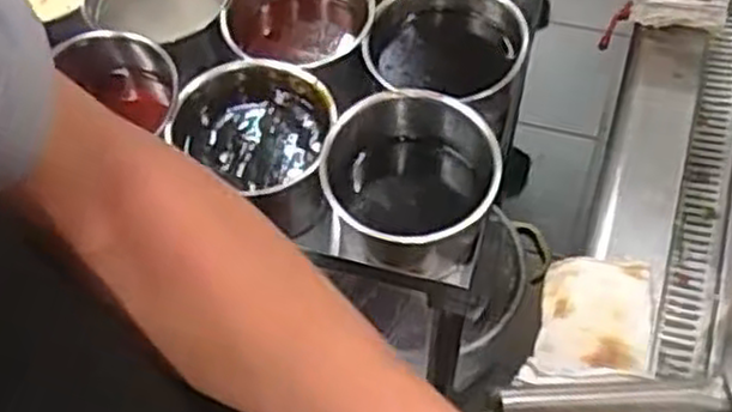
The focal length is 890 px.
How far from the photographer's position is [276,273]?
0.396 meters

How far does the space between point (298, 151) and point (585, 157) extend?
44.79 inches

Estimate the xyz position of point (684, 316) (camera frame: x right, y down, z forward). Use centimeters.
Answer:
(30.4, 10.6, 86.2)

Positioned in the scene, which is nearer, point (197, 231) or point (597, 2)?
point (197, 231)

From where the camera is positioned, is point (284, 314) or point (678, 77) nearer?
point (284, 314)

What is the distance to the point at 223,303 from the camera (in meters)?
0.388

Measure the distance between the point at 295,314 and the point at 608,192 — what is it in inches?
24.27

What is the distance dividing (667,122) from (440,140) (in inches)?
10.39

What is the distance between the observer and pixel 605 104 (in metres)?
2.049

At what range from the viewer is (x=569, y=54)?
2.111 m

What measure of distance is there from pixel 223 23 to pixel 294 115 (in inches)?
4.88

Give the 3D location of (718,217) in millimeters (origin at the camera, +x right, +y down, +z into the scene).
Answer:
(353, 11, 904)

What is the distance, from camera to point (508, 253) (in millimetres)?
1153

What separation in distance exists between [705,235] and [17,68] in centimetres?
75.6

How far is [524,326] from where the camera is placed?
121.3cm

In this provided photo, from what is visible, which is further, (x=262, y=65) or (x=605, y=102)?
(x=605, y=102)

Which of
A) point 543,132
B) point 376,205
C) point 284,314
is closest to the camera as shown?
point 284,314

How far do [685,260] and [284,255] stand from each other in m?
0.594

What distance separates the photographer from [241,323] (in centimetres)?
38.8

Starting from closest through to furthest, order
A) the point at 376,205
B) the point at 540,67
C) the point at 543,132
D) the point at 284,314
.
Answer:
the point at 284,314 → the point at 376,205 → the point at 543,132 → the point at 540,67

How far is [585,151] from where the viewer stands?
184.4 cm

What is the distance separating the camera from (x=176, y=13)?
0.997m

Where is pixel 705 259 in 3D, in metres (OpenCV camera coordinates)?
(0.332, 0.052, 0.885)
